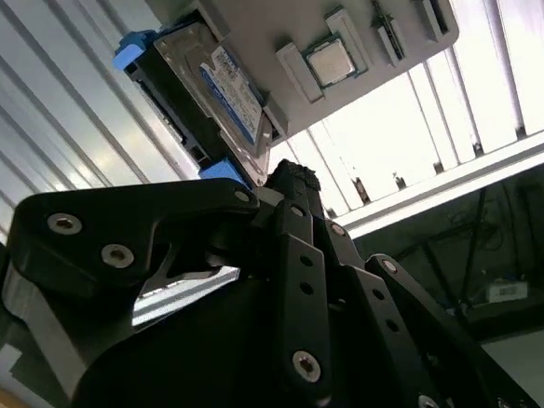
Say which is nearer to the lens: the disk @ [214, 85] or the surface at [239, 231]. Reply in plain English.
For the disk @ [214, 85] versus the surface at [239, 231], closer to the camera is the surface at [239, 231].

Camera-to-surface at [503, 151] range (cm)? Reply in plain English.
From the viewpoint of this photo, the surface at [503, 151] is 36.4 centimetres away.

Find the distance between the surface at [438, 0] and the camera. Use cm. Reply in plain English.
The surface at [438, 0] lies at roughly 27.3 centimetres from the camera.

